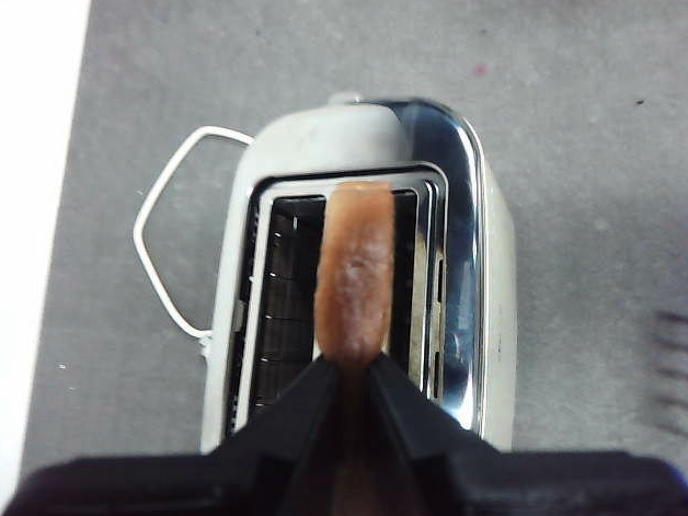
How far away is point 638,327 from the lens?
365mm

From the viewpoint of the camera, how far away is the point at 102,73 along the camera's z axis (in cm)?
66.3

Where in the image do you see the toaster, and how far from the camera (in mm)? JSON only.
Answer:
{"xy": [476, 268], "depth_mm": 243}

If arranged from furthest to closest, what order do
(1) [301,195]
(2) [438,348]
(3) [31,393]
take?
(3) [31,393], (1) [301,195], (2) [438,348]

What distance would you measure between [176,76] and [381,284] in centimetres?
57.9

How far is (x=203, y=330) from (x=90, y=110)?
355mm

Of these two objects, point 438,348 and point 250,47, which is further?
point 250,47

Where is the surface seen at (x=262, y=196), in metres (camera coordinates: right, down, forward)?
(-0.049, -0.037, 0.301)

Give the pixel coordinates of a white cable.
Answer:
(139, 234)

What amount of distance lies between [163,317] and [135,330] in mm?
42

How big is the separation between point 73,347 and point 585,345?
551 mm

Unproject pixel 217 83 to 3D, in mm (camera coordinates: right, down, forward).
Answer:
(-146, -201, 578)

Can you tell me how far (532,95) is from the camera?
42.5 cm

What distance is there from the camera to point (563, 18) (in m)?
0.43

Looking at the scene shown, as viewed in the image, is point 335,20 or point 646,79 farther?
point 335,20

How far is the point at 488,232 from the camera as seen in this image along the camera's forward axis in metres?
0.25

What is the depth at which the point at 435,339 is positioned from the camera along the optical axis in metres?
0.24

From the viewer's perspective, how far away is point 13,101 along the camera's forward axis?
609 millimetres

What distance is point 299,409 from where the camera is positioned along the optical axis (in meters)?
0.09
